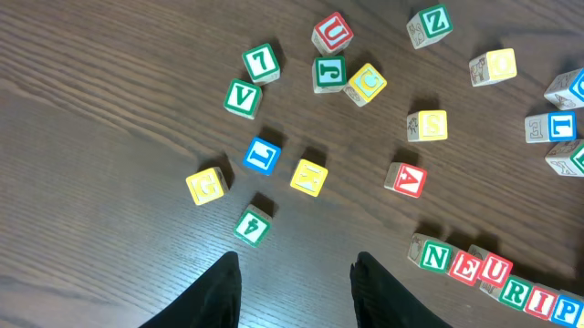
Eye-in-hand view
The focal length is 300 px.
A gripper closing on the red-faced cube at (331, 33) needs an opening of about 3.8 cm.
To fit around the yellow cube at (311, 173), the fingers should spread 3.1 cm.
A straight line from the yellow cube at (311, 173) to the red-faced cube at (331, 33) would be 14.3 cm long.
